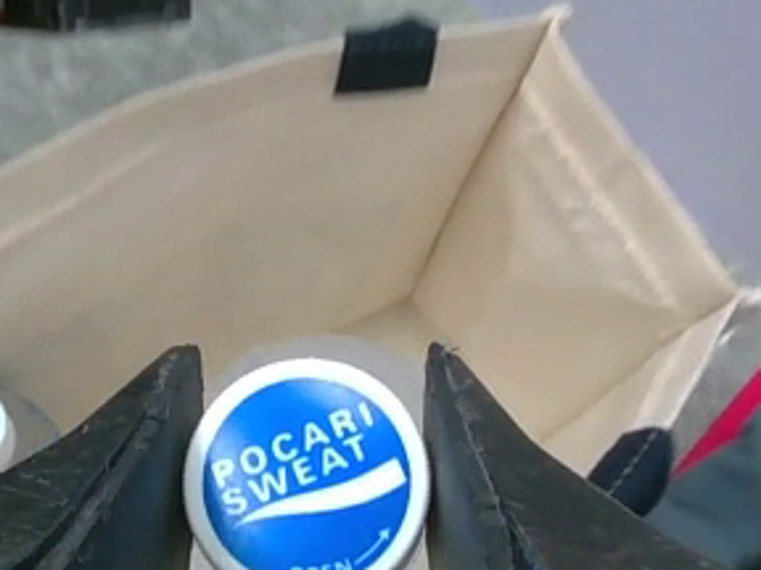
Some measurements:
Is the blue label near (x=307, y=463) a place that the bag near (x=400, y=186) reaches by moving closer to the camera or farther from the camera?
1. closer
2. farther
1. closer
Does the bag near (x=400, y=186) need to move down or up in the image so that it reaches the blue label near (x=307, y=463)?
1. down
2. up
1. down
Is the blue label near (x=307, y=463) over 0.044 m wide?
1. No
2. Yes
1. No
